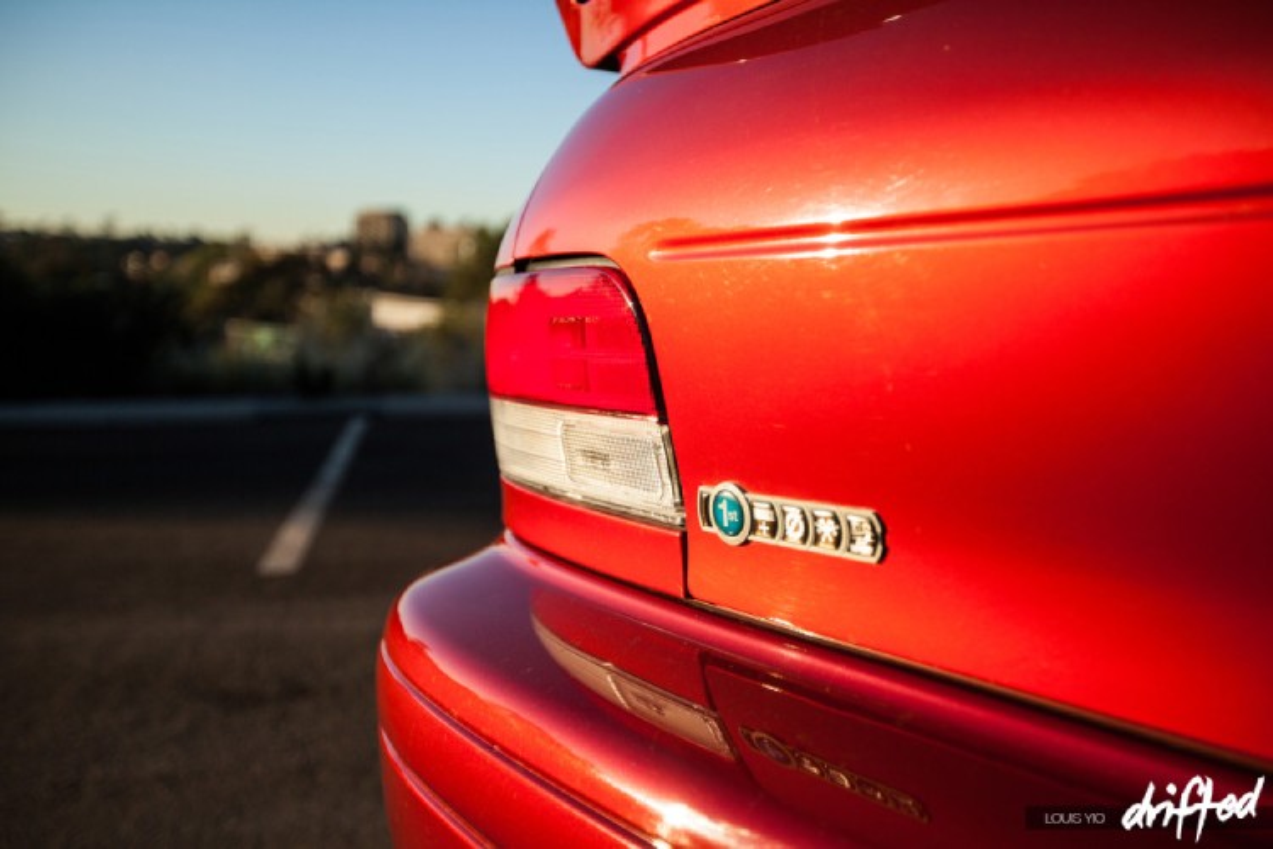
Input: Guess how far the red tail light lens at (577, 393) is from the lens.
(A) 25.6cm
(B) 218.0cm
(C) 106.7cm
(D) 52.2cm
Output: C
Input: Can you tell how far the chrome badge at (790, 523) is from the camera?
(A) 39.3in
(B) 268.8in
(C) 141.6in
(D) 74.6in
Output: A
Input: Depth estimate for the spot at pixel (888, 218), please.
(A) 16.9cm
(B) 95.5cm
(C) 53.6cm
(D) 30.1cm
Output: B
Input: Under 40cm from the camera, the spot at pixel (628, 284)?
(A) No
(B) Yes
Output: A
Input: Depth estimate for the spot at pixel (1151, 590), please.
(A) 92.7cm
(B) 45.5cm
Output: A
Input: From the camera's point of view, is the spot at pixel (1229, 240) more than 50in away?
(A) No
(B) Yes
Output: A
